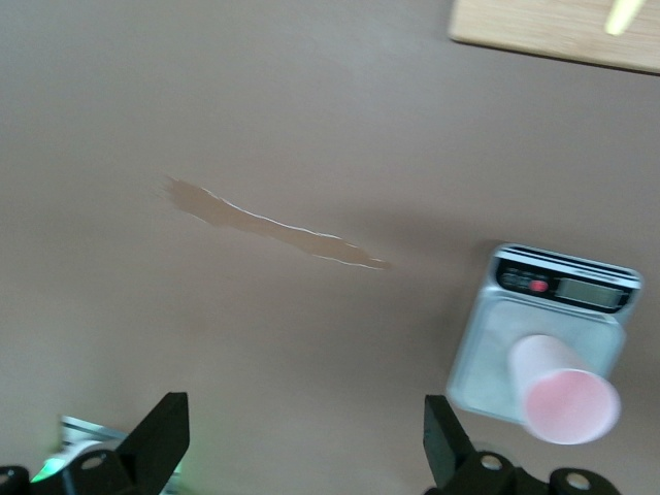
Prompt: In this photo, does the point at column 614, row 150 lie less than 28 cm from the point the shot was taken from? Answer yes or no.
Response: No.

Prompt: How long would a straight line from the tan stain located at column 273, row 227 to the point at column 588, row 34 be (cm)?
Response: Approx. 35.6 cm.

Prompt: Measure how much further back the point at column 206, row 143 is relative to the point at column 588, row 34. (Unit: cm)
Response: Approx. 10.0 cm.

